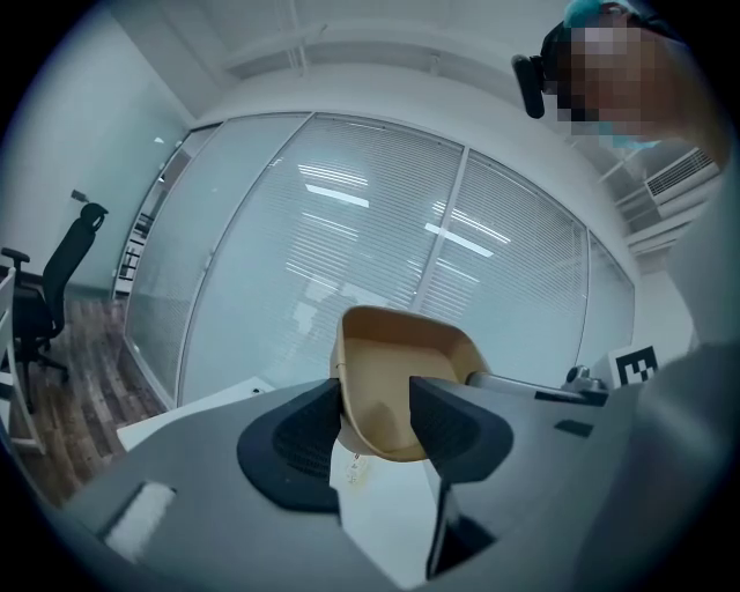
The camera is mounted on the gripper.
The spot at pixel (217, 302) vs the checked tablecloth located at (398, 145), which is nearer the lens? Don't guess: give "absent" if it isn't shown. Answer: absent
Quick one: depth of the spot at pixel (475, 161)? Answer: It's about 31.8 inches away.
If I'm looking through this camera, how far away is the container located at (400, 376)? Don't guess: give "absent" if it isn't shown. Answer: Roughly 5.5 inches from the viewpoint.
